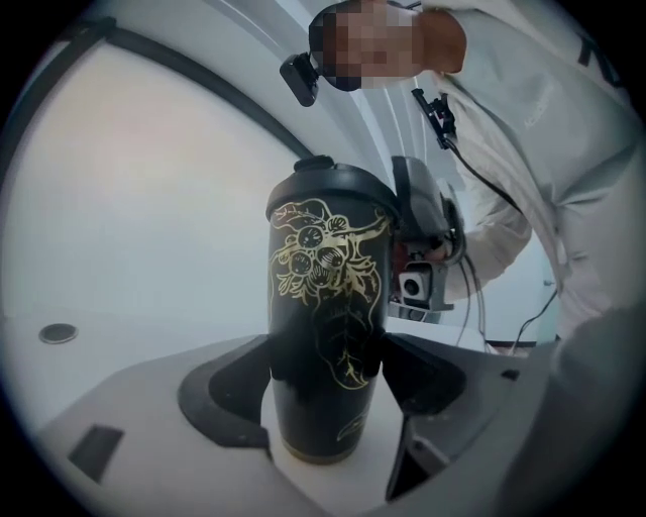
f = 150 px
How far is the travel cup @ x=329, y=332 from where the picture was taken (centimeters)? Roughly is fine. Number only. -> 8
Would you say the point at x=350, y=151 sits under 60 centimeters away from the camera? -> no
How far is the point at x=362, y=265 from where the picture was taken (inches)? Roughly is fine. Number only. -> 3
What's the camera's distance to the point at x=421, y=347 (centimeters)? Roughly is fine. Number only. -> 7
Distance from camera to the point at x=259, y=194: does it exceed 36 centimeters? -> yes
